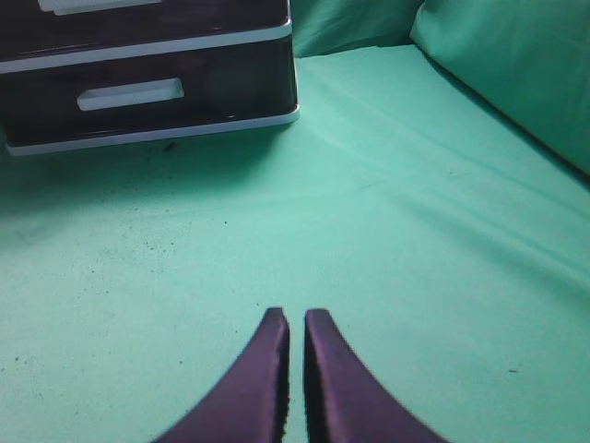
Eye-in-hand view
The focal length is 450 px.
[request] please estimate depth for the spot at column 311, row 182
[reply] Judging by eye, the spot at column 311, row 182 is 409 millimetres from the camera.
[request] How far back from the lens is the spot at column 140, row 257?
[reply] The camera sees the spot at column 140, row 257 at a depth of 355 millimetres.
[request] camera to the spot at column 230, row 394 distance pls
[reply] The spot at column 230, row 394 sits 76 millimetres from the camera.
